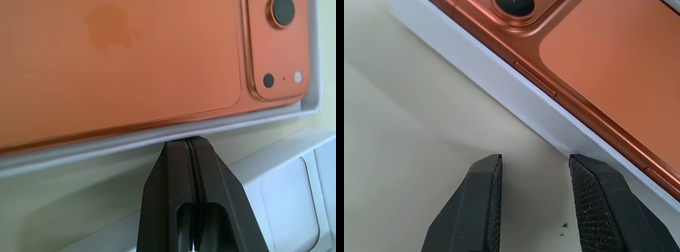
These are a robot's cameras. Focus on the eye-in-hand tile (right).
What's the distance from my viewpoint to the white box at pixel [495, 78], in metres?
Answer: Its depth is about 0.098m.
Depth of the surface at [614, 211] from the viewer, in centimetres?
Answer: 6.8cm or so.
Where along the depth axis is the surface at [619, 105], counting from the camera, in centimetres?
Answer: Approximately 9.3cm.
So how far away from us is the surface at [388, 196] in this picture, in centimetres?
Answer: About 9.0cm from the camera.
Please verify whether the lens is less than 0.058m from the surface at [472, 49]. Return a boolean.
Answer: false
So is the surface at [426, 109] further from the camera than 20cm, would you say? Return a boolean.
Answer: false
